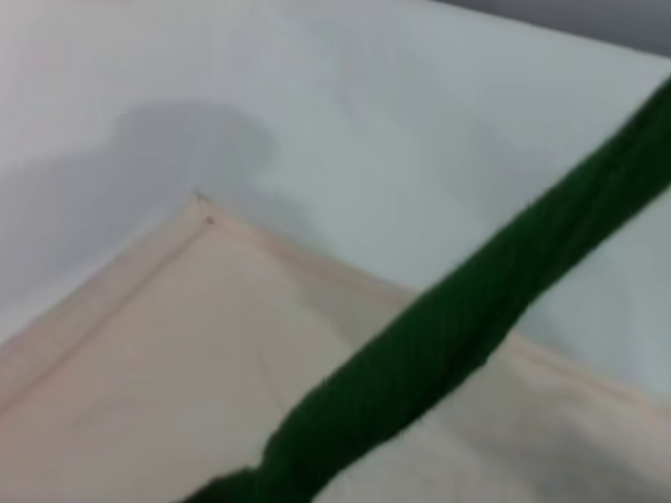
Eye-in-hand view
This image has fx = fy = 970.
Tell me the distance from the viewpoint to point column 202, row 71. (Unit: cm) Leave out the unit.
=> 43.8
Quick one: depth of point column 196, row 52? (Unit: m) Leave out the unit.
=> 0.446
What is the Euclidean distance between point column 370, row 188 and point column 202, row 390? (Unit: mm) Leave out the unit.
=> 126
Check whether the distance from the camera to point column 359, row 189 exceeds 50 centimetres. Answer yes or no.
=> no
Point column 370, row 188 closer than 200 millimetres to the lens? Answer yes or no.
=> no
